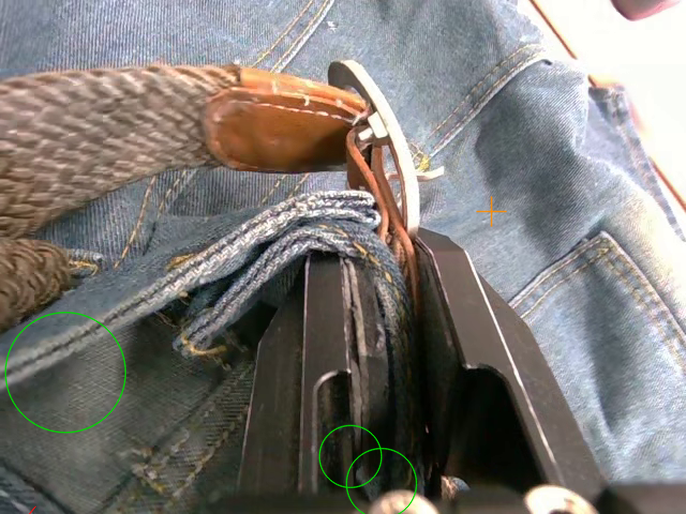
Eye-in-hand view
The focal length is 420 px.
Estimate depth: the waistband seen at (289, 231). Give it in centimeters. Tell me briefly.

Somewhere near 7.5 centimeters.

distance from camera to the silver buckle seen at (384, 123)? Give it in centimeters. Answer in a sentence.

I'd estimate 8.8 centimeters.

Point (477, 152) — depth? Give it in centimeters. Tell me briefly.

Approximately 18.8 centimeters.

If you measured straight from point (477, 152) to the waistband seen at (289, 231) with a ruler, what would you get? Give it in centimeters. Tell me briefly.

Close to 13.9 centimeters.

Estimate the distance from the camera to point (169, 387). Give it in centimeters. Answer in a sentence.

I'd say 10.0 centimeters.

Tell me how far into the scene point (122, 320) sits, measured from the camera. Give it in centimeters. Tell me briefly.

Maybe 7.5 centimeters.

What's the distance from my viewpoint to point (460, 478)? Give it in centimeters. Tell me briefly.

Roughly 6.5 centimeters.

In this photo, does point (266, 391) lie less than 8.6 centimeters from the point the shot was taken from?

yes

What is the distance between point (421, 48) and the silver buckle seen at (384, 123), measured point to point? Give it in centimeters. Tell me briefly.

About 14.3 centimeters.

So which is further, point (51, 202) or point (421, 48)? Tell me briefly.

Point (421, 48), by depth.

